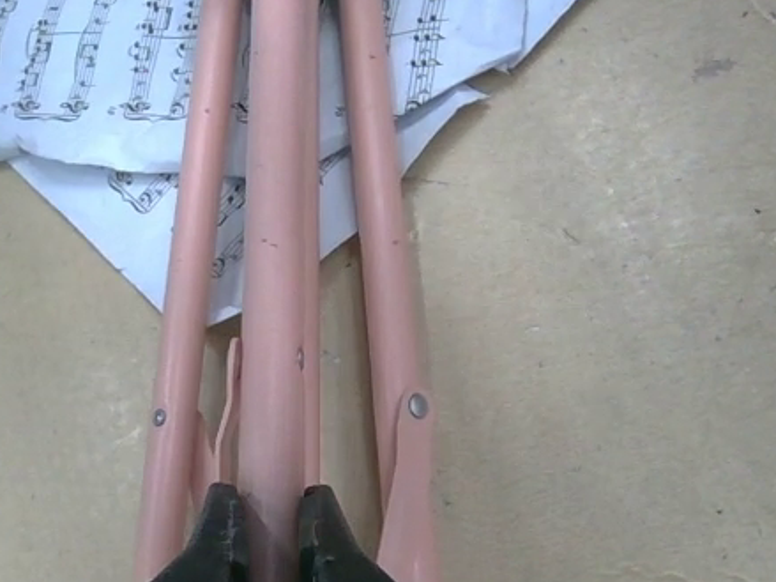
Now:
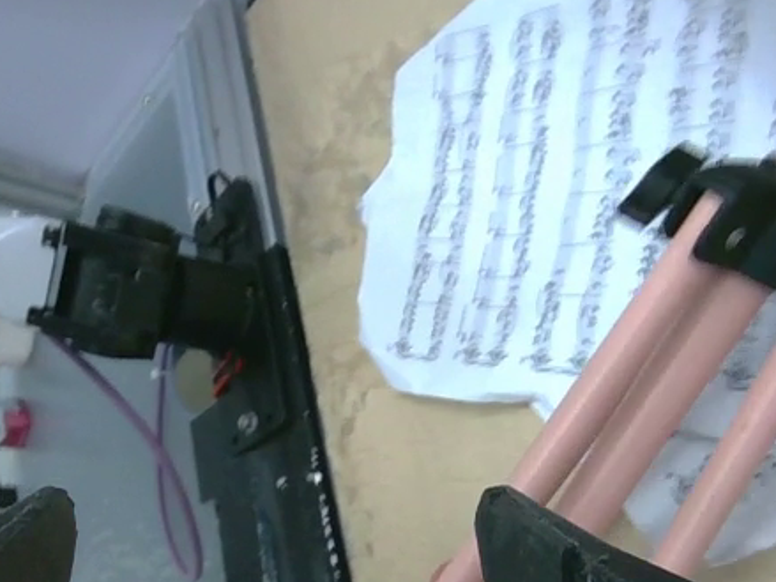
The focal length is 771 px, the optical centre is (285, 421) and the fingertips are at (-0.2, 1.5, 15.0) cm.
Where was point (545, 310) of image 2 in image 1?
[34, 52]
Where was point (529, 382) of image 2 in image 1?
[11, 132]
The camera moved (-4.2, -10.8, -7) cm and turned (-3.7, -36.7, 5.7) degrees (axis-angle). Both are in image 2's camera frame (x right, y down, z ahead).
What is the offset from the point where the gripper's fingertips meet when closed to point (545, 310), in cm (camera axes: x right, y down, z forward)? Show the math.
Match in image 1: (34, 52)
Lens distortion: small
Without the rotation = (34, 52) rotated by (3.7, 36.7, -5.7) degrees = (505, -5)
Disparity in y = -5 - 310 = -315 px
Pixels from centre = -5 - 421 = -426 px
Depth = (focal length × move down - pixels from centre × move ahead) / disparity = (771 × (-10.8) - (-426) × (-7)) / (-315) = (-8326.8 - 2982) / (-315) = -11308.8 / (-315) = 35.9 cm
Right of the camera = (x - centre x) × depth / focal length = (545 - 285) × 35.9 / 771 = 12.1 cm
Down from the camera = (y - centre y) × depth / focal length = (310 - 421) × 35.9 / 771 = -5.2 cm
Offset = (right, down, depth) - fingertips = (12.1, -5.2, 35.9) - (-0.2, 1.5, 15.0) = (12.3, -6.7, 20.9) cm
Would the fingertips close on that exact spot? no
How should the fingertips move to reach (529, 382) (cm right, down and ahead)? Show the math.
Match in image 1: (11, 132)
Lens distortion: small
Without the rotation = (11, 132) rotated by (3.7, 36.7, -5.7) degrees = (491, 84)
Disparity in y = 84 - 382 = -298 px
Pixels from centre = 84 - 421 = -337 px
Depth = (focal length × move down - pixels from centre × move ahead) / disparity = (771 × (-10.8) - (-337) × (-7)) / (-298) = (-8326.8 - 2359) / (-298) = -10685.8 / (-298) = 35.9 cm
Right of the camera = (x - centre x) × depth / focal length = (529 - 285) × 35.9 / 771 = 11.4 cm
Down from the camera = (y - centre y) × depth / focal length = (382 - 421) × 35.9 / 771 = -1.8 cm
Offset = (right, down, depth) - fingertips = (11.4, -1.8, 35.9) - (-0.2, 1.5, 15.0) = (11.6, -3.3, 20.9) cm
Would the fingertips close on that exact spot? no
